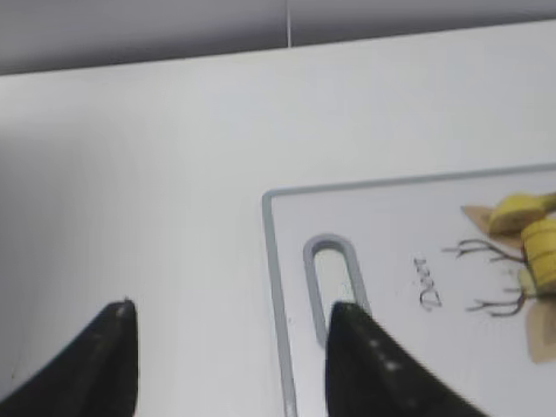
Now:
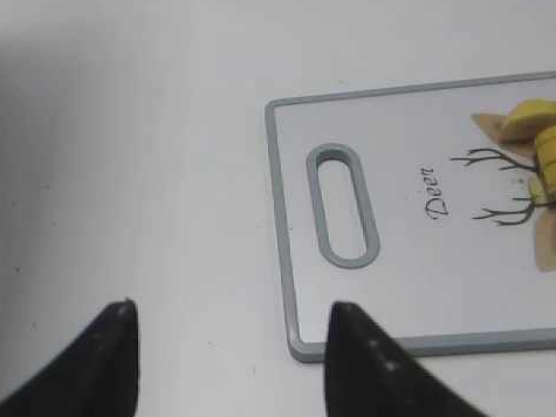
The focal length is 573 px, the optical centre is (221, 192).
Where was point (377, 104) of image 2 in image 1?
[369, 195]
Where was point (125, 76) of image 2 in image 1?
[127, 166]
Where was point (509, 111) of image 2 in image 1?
[496, 205]
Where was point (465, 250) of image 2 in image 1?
[460, 342]
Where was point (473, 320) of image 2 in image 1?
hidden
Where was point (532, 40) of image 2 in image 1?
[513, 134]
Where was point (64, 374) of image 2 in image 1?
on the gripper
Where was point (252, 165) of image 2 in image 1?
[250, 254]
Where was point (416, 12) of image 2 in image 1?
[402, 107]
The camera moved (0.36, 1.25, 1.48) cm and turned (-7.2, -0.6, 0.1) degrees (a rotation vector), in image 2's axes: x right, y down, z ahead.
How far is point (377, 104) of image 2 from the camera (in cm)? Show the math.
Same point in image 1: (369, 195)
Lens distortion: small
Without the rotation = (369, 195) rotated by (7.2, 0.6, -0.1) degrees = (376, 122)
Disparity in y = 122 − 104 = 18 px
Pixels from centre = 122 − 192 = -70 px
Depth = (focal length × move down − pixels from centre × move ahead) / disparity = (573 × 1.25 − (-70) × 1.48) / 18 = (716.25 − (-103.6)) / 18 = 819.85 / 18 = 45.5 cm
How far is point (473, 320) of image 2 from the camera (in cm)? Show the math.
Same point in image 1: hidden, so can't triangulate
Estimated depth ≈ 34.1 cm
